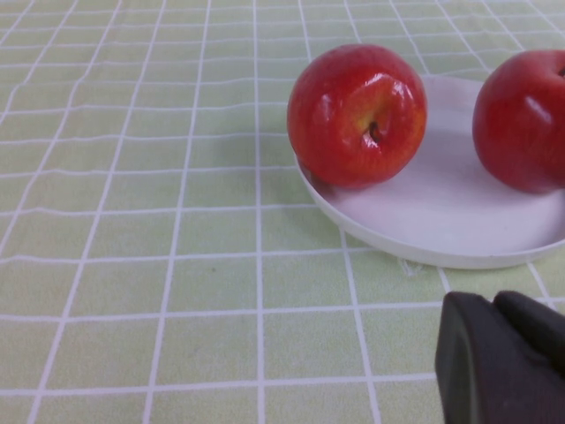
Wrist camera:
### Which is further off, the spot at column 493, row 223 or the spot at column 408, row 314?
The spot at column 493, row 223.

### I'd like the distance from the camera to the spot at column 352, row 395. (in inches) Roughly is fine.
9 in.

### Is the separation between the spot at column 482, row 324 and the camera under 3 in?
Nope.

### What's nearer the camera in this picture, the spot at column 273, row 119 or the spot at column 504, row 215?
The spot at column 504, row 215.

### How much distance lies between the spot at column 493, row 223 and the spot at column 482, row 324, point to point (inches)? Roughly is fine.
9 in.

